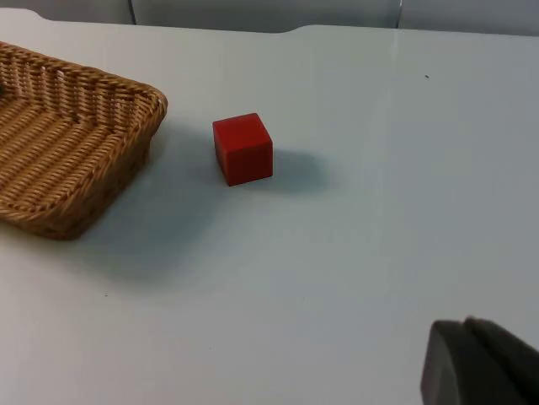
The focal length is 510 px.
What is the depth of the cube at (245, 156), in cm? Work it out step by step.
Physical size ~ 6.8 cm
Opposite edges: (236, 116), (251, 180)
Apparent size = sqrt((251 - 236)**2 + (180 - 116)**2) = 66 px
Distance from the camera = focal length * physical size / apparent size = 510 * 6.8 / 66 = 52.5 cm
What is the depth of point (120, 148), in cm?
47.6
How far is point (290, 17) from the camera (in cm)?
77.8
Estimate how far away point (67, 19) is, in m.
0.818
